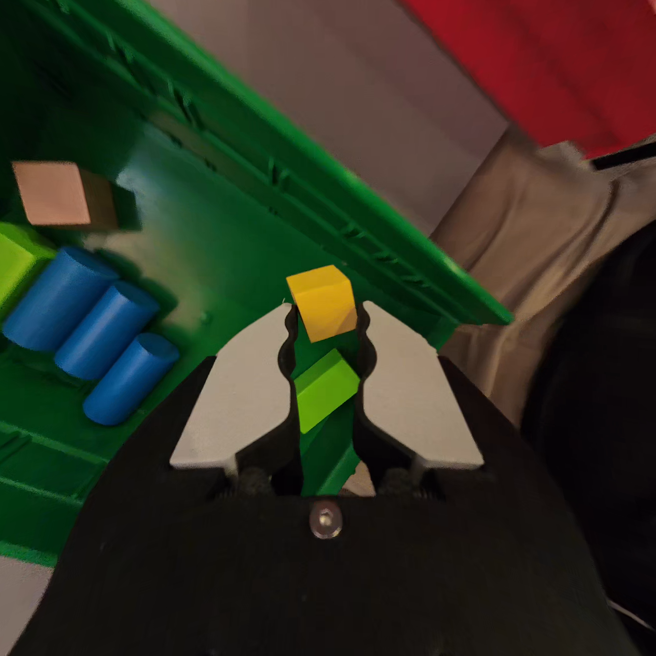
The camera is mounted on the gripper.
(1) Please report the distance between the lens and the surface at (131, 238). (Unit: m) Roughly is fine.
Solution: 0.19 meters
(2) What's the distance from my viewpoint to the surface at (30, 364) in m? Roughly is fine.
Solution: 0.19 meters
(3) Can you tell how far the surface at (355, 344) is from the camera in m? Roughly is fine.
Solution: 0.24 meters
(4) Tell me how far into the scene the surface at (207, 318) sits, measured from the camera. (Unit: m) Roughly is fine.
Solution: 0.21 meters
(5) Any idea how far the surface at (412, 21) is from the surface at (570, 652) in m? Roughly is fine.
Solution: 0.29 meters
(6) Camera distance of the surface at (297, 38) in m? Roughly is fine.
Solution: 0.18 meters
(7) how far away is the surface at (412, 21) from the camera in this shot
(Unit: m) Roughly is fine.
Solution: 0.19 meters
